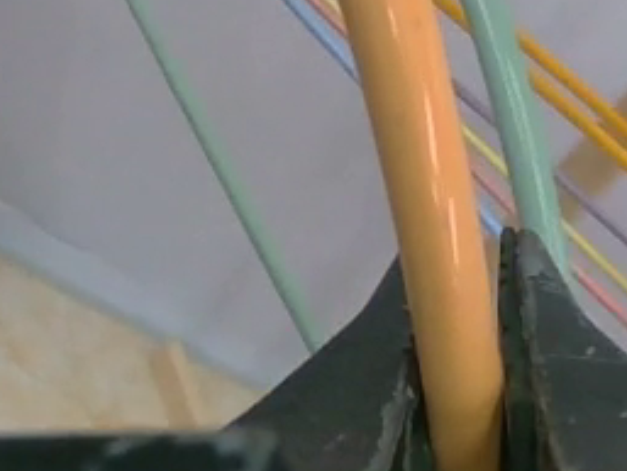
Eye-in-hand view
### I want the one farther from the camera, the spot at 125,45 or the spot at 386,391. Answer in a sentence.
Of the pair the spot at 125,45 and the spot at 386,391, the one farther out is the spot at 125,45.

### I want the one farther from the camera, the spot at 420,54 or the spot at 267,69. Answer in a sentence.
Of the pair the spot at 420,54 and the spot at 267,69, the one farther out is the spot at 267,69.

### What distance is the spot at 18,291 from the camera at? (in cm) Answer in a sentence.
The picture puts the spot at 18,291 at a depth of 74.5 cm.

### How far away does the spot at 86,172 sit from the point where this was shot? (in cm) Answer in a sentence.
The distance between the lens and the spot at 86,172 is 75.2 cm.

